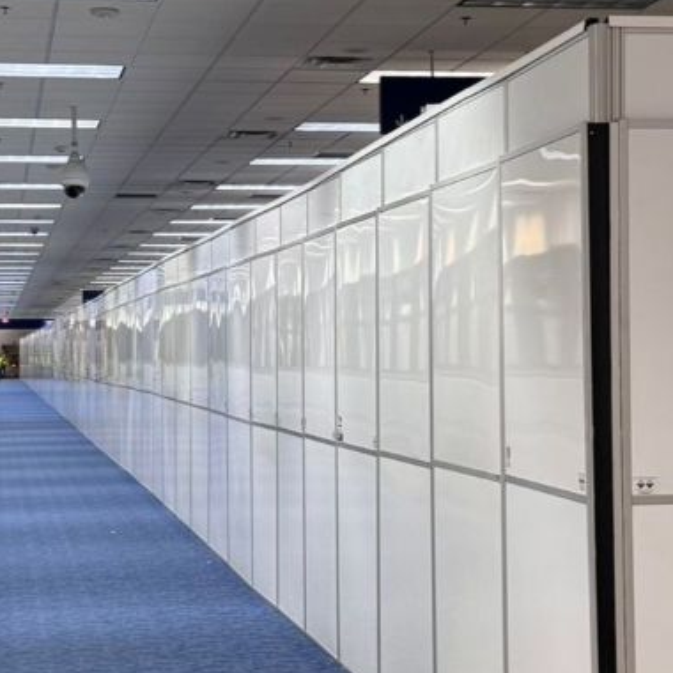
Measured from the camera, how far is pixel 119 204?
2473 cm

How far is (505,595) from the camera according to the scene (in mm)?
6027

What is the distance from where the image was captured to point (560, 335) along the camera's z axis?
210 inches

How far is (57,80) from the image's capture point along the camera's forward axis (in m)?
14.2

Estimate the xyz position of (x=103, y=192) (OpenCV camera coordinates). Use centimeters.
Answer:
(-291, -181, 2298)

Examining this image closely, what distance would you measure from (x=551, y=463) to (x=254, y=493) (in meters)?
6.56

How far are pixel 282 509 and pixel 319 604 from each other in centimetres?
130

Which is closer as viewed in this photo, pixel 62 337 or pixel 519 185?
pixel 519 185

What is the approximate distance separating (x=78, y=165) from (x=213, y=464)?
314 centimetres

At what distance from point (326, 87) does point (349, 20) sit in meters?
2.75

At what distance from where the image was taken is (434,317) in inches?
275

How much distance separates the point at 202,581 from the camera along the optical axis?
486 inches

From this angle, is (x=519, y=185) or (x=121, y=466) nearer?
(x=519, y=185)

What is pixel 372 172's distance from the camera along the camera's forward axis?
26.6 feet

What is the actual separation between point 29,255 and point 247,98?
73.3 feet

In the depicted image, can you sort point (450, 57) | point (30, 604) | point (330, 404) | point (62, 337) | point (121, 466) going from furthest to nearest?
point (62, 337) > point (121, 466) > point (450, 57) > point (30, 604) > point (330, 404)

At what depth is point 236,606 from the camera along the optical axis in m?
11.2

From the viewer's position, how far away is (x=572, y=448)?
17.1ft

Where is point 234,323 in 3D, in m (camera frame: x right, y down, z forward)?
(-0.71, -0.09, 12.75)

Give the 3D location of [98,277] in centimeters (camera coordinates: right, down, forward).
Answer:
(-577, -145, 4468)

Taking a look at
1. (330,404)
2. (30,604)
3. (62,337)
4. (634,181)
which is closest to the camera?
(634,181)

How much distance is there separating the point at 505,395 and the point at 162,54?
7.57 meters

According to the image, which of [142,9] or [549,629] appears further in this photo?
[142,9]
